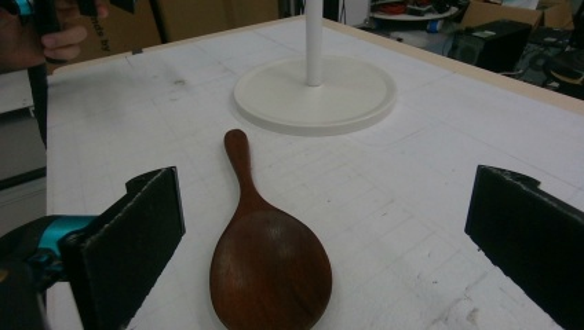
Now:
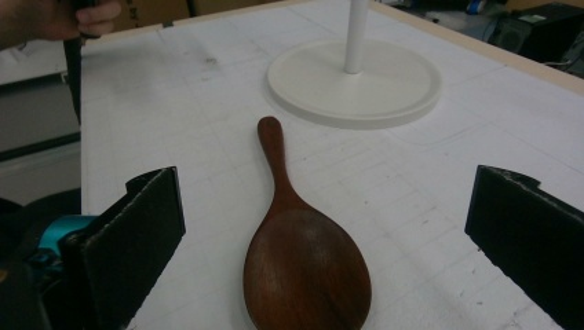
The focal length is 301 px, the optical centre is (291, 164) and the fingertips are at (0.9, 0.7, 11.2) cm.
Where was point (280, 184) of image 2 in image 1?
[245, 189]
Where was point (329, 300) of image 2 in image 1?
[293, 292]
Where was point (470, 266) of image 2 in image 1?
[425, 250]
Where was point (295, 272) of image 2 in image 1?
[260, 269]
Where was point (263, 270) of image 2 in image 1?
[229, 269]
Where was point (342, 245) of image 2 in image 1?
[305, 241]
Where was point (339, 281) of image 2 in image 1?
[303, 274]
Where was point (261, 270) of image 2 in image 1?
[227, 269]
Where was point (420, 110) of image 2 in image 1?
[378, 115]
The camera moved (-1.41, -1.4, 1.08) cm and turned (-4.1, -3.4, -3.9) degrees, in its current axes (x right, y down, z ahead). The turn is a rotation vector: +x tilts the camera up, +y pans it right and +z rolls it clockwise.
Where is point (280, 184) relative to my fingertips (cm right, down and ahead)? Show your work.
In image 1: (245, 189)
Lens distortion: small
Corrected for the turn = (245, 189) rotated by (4.1, 3.4, 3.9) degrees = (262, 165)
Shift in y = 165 - 184 = -19 px
Pixels from centre = 165 - 164 = 1 px
Depth = (focal length * move down - pixels from centre * move ahead) / shift = (301 * (-1.4) - 1 * 1.08) / (-19) = (-421.4 - 1.08) / (-19) = -422.48 / (-19) = 22.2 cm
Right of the camera = (x - centre x) * depth / focal length = (280 - 291) * 22.2 / 301 = -0.8 cm
Down from the camera = (y - centre y) * depth / focal length = (184 - 164) * 22.2 / 301 = 1.5 cm
From the fingertips = (right, down, depth) - fingertips = (-0.8, 1.5, 22.2) - (0.9, 0.7, 11.2) = (-1.7, 0.8, 11.0) cm
Between the fingers? no
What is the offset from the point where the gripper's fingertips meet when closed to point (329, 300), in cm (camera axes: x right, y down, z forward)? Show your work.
In image 1: (293, 292)
Lens distortion: small
Corrected for the turn = (293, 292) rotated by (4.1, 3.4, 3.9) degrees = (303, 268)
Shift in y = 268 - 300 = -32 px
Pixels from centre = 268 - 164 = 104 px
Depth = (focal length * move down - pixels from centre * move ahead) / shift = (301 * (-1.4) - 104 * 1.08) / (-32) = (-421.4 - 112.32) / (-32) = -533.72 / (-32) = 16.7 cm
Right of the camera = (x - centre x) * depth / focal length = (329 - 291) * 16.7 / 301 = 2.1 cm
Down from the camera = (y - centre y) * depth / focal length = (300 - 164) * 16.7 / 301 = 7.5 cm
From the fingertips = (right, down, depth) - fingertips = (2.1, 7.5, 16.7) - (0.9, 0.7, 11.2) = (1.2, 6.8, 5.5) cm
Between the fingers? no
